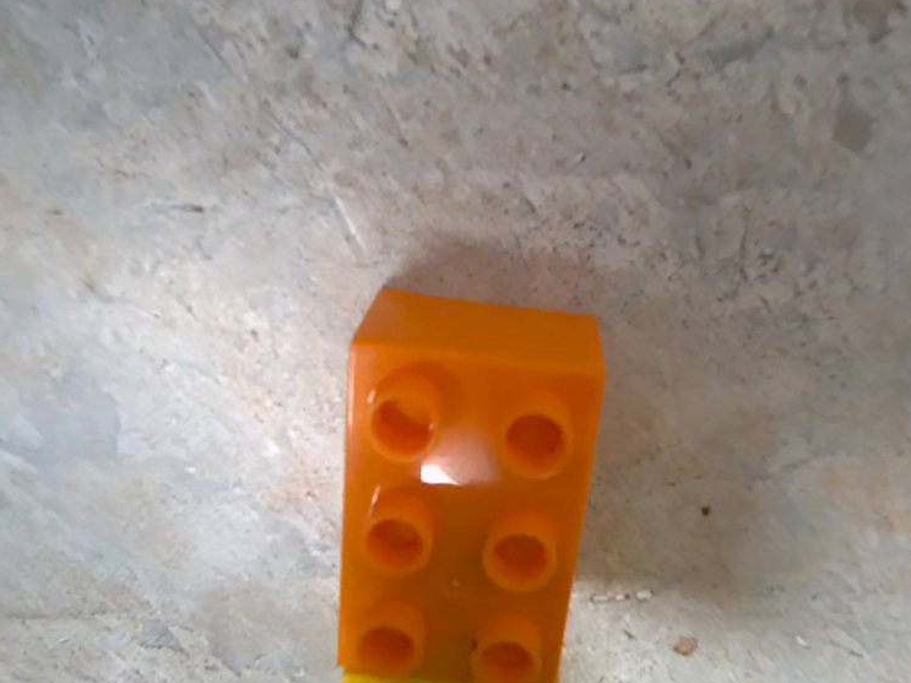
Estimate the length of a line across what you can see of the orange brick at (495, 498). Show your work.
Actual size ≈ 3.1 cm
Edge pixels: (345, 479), (585, 510)
Apparent size = √((585 − 345)² + (510 − 479)²) = 242 px
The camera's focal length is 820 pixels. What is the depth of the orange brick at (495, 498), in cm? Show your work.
Depth = focal length × actual size ÷ apparent size = 820 × 3.1 ÷ 242 = 10.5 cm
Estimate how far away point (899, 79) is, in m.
0.112
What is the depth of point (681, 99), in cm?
11.4
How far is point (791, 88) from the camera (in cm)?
11.3
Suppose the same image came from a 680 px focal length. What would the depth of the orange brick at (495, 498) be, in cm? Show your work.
Depth = focal length × actual size ÷ apparent size = 680 × 3.1 ÷ 242 = 8.7 cm
